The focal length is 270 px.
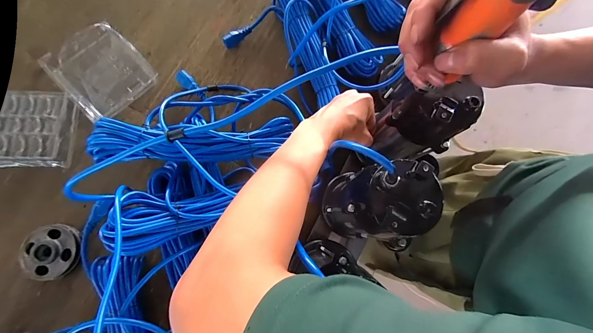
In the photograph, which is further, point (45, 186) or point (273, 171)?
point (45, 186)

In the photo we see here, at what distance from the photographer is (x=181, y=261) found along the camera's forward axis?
43.8 cm

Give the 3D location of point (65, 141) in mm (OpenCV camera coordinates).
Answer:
(-435, -46, 508)

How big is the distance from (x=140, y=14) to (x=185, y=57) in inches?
5.58

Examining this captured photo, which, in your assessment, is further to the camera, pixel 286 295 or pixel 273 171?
pixel 273 171

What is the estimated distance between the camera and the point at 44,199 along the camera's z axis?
502 millimetres

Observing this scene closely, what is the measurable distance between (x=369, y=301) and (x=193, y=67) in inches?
22.01

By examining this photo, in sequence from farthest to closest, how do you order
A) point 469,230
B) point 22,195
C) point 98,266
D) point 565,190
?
point 22,195, point 98,266, point 469,230, point 565,190

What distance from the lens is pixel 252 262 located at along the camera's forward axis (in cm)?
18.1

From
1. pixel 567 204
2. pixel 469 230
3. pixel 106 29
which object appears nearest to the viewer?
pixel 567 204

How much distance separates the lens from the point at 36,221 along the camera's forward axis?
1.613 ft

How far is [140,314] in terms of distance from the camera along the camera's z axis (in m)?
0.430

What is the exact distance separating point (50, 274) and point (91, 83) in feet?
1.178

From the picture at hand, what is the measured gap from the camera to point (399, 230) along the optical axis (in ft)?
0.949

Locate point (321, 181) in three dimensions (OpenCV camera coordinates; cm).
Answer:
(4.5, 2.7, 49.4)

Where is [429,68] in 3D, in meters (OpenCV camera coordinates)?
(0.112, -0.082, 0.227)

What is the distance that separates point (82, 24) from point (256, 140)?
46.1 centimetres

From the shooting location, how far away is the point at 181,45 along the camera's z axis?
1.872ft

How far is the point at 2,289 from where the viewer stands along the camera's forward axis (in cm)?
46.4

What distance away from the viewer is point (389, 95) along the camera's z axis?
1.710 feet

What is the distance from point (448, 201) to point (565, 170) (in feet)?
0.646

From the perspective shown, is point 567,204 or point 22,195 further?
point 22,195

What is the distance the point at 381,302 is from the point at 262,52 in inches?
21.80
